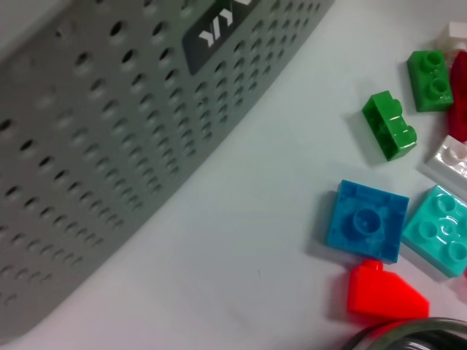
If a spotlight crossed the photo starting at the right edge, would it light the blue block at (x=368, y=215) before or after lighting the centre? before
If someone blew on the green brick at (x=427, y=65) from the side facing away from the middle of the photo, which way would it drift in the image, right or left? left
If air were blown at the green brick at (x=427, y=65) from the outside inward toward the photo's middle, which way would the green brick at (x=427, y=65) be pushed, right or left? left
